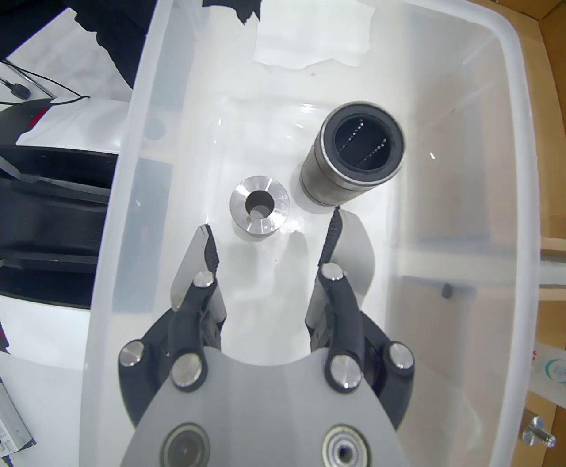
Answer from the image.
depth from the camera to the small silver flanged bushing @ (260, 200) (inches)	5
